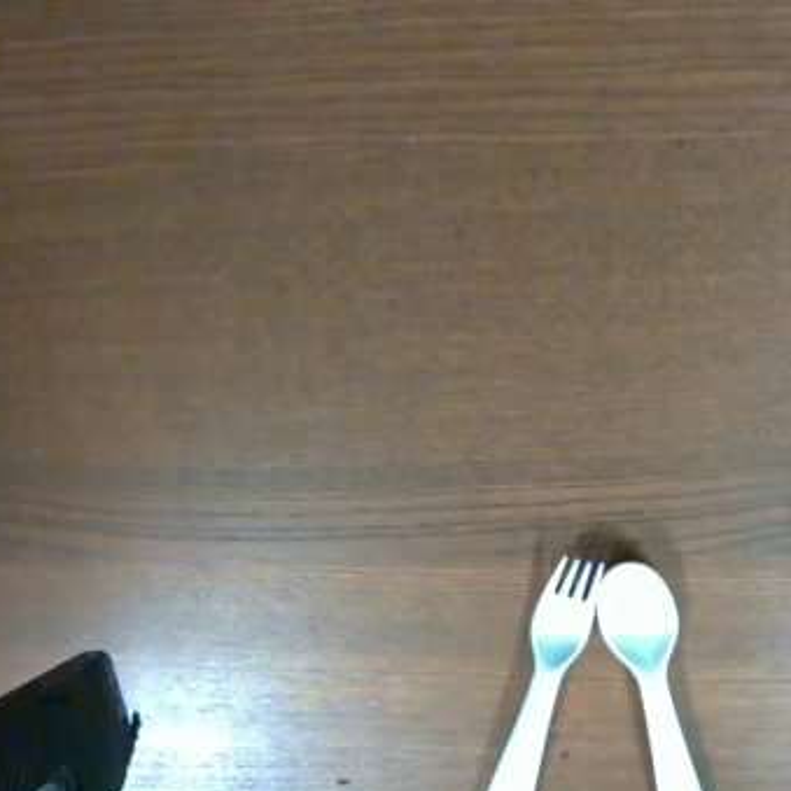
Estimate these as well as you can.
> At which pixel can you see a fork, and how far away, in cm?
(537, 684), 34 cm
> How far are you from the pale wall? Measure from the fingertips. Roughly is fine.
No pale wall in this image
